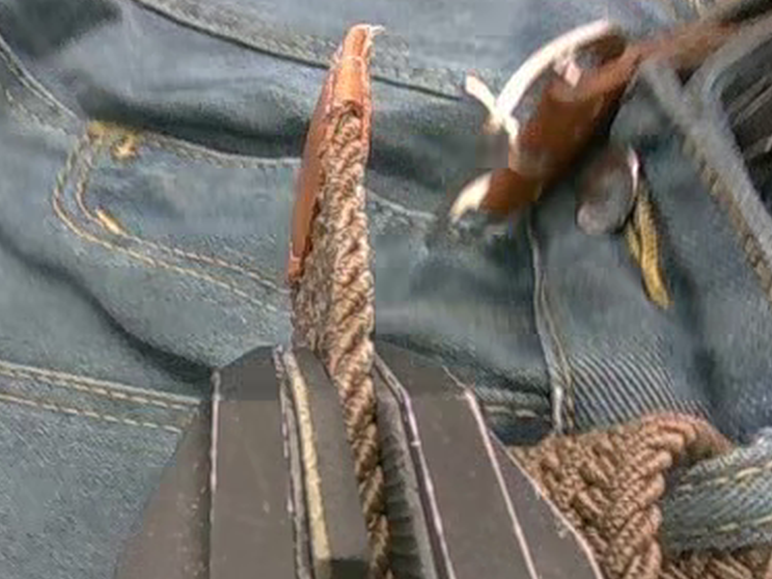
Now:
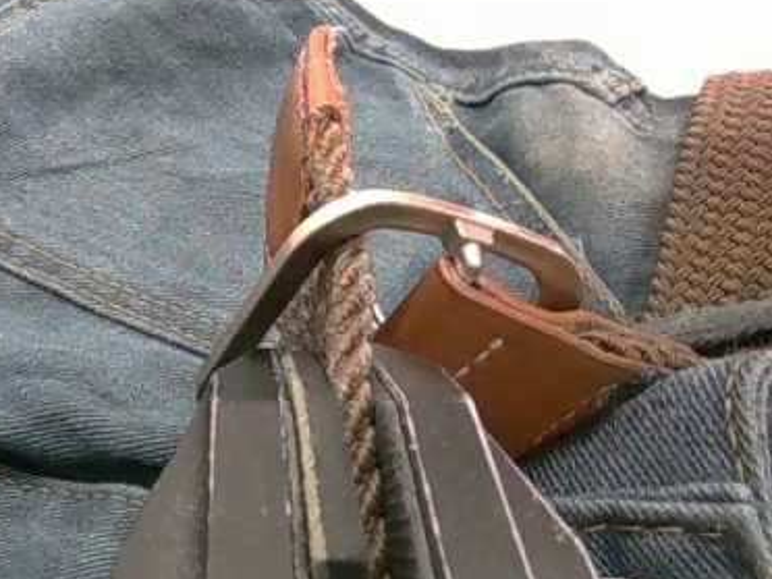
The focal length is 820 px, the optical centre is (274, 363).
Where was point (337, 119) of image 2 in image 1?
on the gripper
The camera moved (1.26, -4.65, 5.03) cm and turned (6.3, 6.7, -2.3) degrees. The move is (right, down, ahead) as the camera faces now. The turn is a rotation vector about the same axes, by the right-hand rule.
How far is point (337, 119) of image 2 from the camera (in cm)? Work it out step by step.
In image 1: it moves with the camera, so can't triangulate
Depth by eye ≈ 10.0 cm
